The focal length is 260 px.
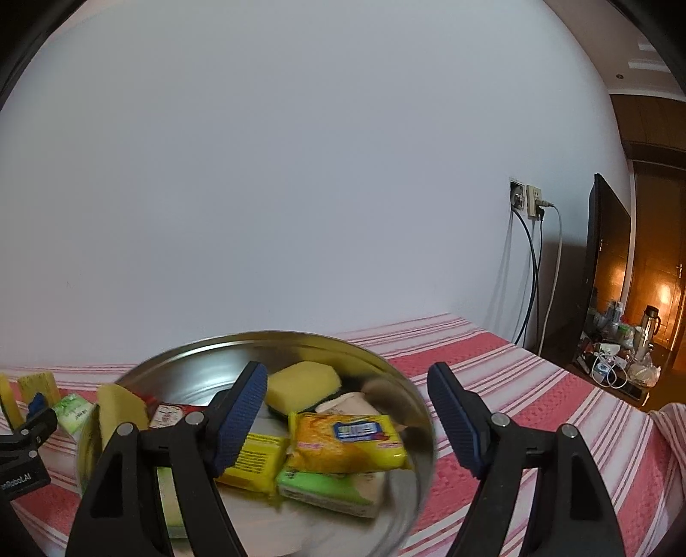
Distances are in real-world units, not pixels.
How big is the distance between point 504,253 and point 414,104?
39.9 centimetres

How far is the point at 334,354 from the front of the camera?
10.81 inches

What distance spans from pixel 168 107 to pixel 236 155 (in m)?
0.14

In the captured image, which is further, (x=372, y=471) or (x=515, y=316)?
(x=515, y=316)

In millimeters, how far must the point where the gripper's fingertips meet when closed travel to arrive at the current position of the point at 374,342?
284

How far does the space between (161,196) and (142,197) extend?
3.3 cm

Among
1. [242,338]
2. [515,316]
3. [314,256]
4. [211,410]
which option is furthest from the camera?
[515,316]

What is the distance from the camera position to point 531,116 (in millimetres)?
498

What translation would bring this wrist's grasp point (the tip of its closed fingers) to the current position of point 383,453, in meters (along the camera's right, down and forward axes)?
(0.023, 0.067, 0.014)

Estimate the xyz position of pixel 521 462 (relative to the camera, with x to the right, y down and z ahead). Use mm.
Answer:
(51, 49, 51)

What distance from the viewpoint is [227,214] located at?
325mm

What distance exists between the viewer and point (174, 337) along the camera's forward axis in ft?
1.11

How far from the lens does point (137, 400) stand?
0.551ft

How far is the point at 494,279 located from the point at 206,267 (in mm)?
595

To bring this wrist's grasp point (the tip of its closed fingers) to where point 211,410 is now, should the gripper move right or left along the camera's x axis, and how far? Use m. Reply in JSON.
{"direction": "left", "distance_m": 0.049}

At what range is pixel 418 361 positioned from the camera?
346mm

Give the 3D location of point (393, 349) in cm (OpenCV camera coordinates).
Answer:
(7.3, 8.8, 38.5)

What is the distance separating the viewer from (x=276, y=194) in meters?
0.34

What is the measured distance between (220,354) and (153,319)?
162mm

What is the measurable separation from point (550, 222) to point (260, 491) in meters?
0.93

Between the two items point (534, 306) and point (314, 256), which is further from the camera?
point (534, 306)

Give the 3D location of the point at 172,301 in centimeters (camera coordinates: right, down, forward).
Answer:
(-25.1, 1.6, 32.5)

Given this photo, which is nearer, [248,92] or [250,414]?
[250,414]

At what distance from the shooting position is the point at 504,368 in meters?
0.31

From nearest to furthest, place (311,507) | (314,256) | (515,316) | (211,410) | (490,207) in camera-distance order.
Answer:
(211,410) < (311,507) < (314,256) < (490,207) < (515,316)

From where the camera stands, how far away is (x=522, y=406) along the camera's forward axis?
0.23m

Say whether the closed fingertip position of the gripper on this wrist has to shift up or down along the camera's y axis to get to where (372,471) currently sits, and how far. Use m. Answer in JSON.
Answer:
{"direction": "down", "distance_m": 0.081}
